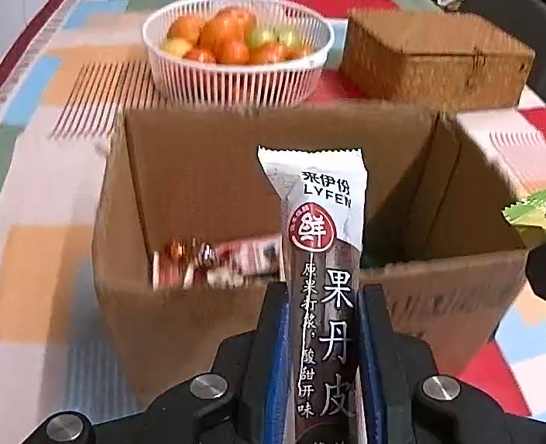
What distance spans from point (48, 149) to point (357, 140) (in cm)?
35.4

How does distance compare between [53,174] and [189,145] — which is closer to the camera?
[189,145]

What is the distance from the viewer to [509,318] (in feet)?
1.20

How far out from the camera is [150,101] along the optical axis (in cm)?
56.9

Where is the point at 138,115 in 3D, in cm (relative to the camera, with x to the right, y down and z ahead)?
(-8.7, -6.6, 28.9)

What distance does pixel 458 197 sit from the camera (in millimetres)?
314

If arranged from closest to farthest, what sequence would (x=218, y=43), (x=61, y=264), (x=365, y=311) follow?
1. (x=365, y=311)
2. (x=61, y=264)
3. (x=218, y=43)

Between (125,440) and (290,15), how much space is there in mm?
678

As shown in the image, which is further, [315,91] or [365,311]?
[315,91]

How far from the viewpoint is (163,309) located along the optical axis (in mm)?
201

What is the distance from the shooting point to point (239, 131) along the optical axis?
0.31 metres

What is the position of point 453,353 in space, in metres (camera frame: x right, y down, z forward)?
(0.114, 0.087, 0.284)

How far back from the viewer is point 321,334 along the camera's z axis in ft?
0.36

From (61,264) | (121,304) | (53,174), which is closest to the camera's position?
(121,304)

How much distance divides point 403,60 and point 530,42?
399 mm

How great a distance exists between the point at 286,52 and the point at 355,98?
0.11m

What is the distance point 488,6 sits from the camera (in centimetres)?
84.8

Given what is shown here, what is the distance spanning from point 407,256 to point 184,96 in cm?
32.2

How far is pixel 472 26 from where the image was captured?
2.052 ft

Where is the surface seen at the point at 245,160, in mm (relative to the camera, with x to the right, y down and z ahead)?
(-19, -42, 324)

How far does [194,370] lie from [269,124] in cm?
16.1

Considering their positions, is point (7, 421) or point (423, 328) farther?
point (7, 421)

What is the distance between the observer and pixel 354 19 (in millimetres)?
588
